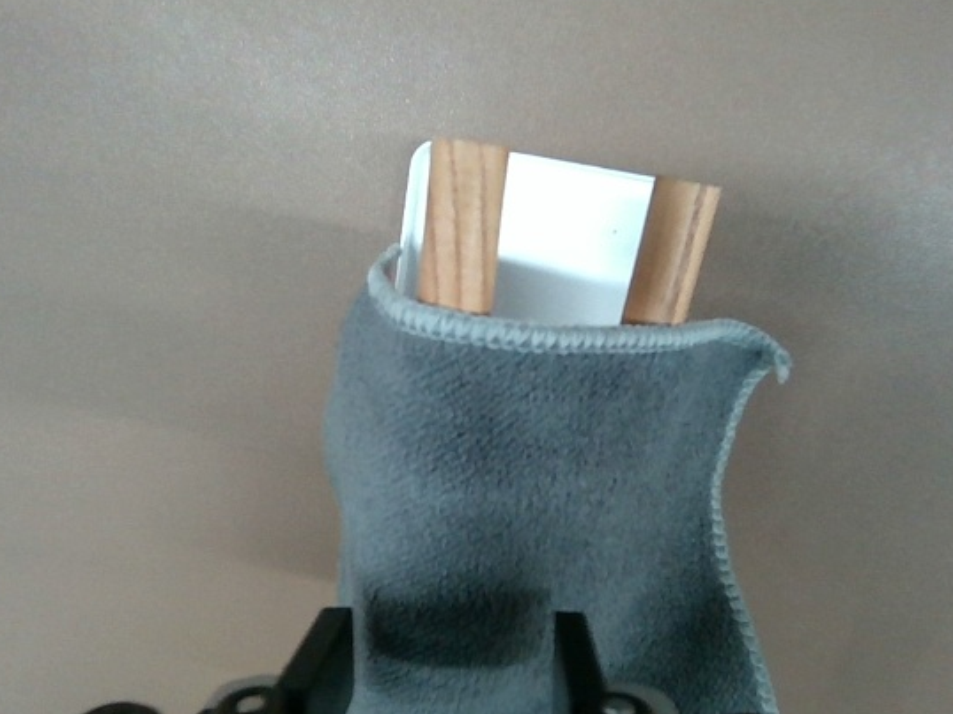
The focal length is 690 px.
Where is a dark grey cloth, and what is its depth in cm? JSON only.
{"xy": [528, 472], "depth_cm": 15.3}
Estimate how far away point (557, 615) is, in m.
0.153
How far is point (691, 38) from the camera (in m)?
0.231
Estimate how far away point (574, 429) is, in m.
0.152
